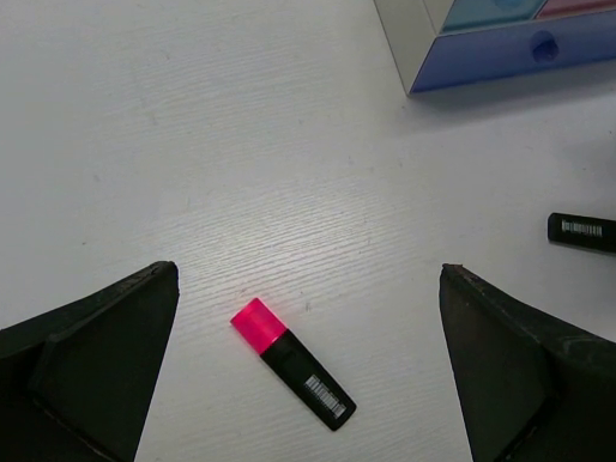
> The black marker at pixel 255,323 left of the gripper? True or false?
True
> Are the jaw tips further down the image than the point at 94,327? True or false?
False.
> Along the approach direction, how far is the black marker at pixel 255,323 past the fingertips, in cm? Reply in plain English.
Counting only the direction the gripper points, the black marker at pixel 255,323 is ahead of the jaw tips by 6.9 cm.
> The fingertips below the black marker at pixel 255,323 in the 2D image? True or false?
False.
